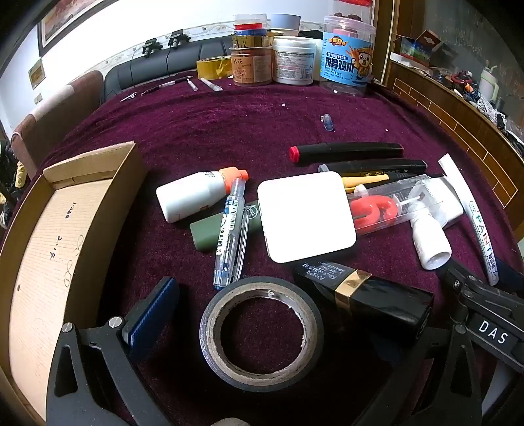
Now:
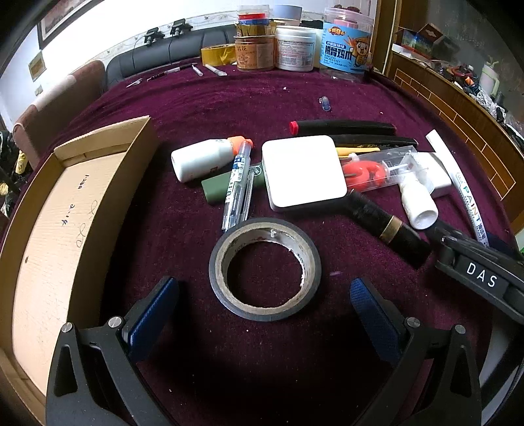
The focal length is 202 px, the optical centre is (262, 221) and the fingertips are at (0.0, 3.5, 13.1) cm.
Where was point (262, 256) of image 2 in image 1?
[259, 313]
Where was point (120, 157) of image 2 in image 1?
[105, 186]
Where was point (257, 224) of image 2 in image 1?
[253, 285]
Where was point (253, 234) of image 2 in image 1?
[248, 293]
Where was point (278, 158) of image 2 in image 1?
[277, 201]
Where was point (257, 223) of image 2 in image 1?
[253, 284]
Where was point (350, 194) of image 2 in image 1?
[359, 241]
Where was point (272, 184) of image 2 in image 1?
[269, 237]
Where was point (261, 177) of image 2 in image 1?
[257, 220]
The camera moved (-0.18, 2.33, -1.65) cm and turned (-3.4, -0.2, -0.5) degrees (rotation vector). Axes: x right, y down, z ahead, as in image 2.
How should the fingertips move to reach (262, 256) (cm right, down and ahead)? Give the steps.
Match in image 1: (259, 313)
Lens distortion: too large to triangulate
Depth by eye ≈ 12.1 cm
Right of the camera = (x − centre x) × depth ÷ focal length = (262 − 262) × 12.1 ÷ 202 = 0.0 cm
Down from the camera = (y − centre y) × depth ÷ focal length = (256 − 221) × 12.1 ÷ 202 = 2.1 cm
Offset = (right, down, depth) − fingertips = (0.0, 2.1, 12.1) − (0.0, 3.5, 13.1) = (0.0, -1.4, -1.0) cm
Would the fingertips close on that exact spot? maybe
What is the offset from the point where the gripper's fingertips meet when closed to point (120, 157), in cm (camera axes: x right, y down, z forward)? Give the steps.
Match in image 1: (105, 186)
Lens distortion: too large to triangulate
Depth by eye ≈ 17.2 cm
Right of the camera ≈ -15.7 cm
Down from the camera ≈ -7.1 cm
Offset = (right, down, depth) − fingertips = (-15.7, -7.1, 17.2) − (0.0, 3.5, 13.1) = (-15.7, -10.6, 4.1) cm
Would the fingertips close on that exact spot? no
